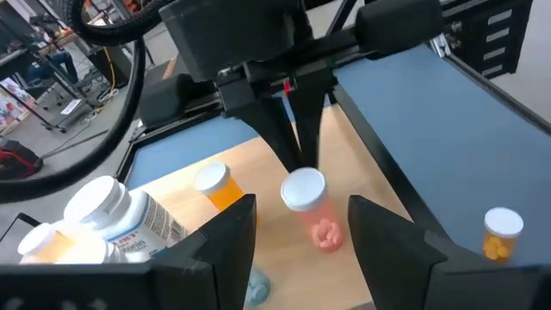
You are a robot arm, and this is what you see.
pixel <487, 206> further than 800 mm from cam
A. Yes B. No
B
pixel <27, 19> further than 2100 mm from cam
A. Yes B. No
A
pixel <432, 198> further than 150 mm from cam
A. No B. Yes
B
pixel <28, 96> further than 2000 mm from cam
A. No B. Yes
B
